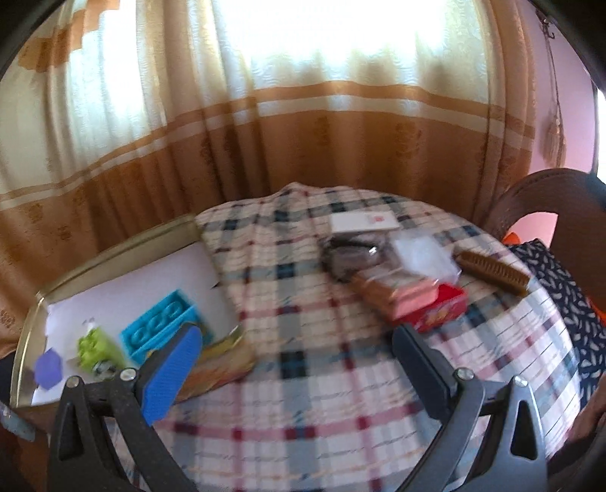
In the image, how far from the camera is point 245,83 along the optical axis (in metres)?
0.41

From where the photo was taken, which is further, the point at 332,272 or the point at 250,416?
the point at 332,272

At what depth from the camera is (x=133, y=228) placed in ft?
2.86

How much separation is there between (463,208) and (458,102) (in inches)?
9.85

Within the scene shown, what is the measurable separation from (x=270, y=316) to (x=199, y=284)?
8.7 centimetres

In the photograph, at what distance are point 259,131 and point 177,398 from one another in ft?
1.76

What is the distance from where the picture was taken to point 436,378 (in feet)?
0.21

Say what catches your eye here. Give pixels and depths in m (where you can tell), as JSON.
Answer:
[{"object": "purple block", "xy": [48, 368]}, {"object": "green brick", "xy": [96, 346]}, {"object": "brown comb", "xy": [492, 270], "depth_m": 0.175}, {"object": "white card", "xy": [363, 222], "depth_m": 0.254}, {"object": "blue brick", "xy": [163, 329], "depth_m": 0.134}, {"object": "red box", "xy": [441, 312], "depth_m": 0.148}]

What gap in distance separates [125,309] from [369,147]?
538 millimetres

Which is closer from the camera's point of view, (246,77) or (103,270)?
(103,270)

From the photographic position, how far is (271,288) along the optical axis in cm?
22.8

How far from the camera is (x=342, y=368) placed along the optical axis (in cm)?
15.5

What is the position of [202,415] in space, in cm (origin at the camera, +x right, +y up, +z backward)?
(-6.9, -11.6, -13.2)

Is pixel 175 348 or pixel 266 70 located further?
pixel 266 70

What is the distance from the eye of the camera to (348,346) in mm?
169

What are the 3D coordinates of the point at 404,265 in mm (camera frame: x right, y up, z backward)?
(101, -6, -199)

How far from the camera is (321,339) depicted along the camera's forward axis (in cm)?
17.8

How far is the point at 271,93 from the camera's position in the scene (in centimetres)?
40.3
